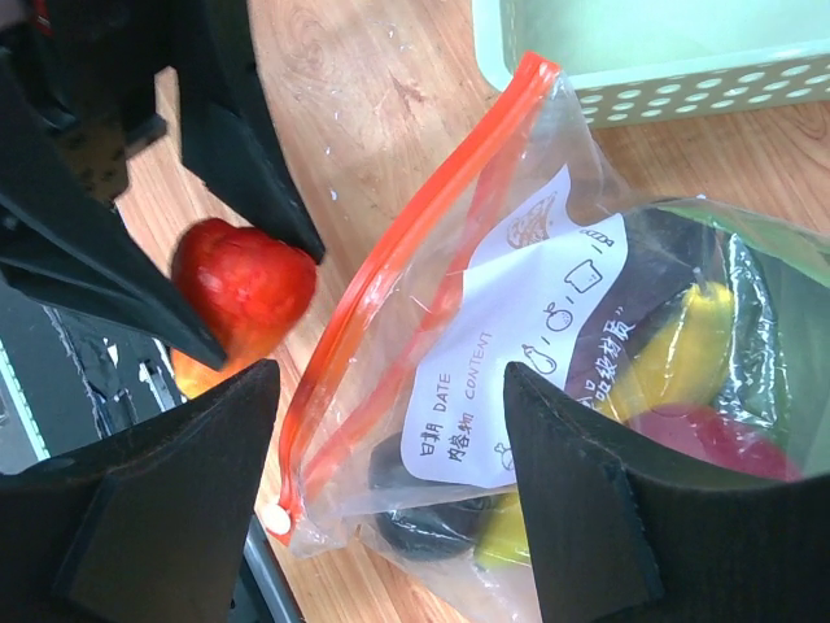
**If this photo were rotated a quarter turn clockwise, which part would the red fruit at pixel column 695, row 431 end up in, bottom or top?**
bottom

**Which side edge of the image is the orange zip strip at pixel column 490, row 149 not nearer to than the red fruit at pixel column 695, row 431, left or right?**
right

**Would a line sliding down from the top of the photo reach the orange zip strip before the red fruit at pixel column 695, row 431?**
yes

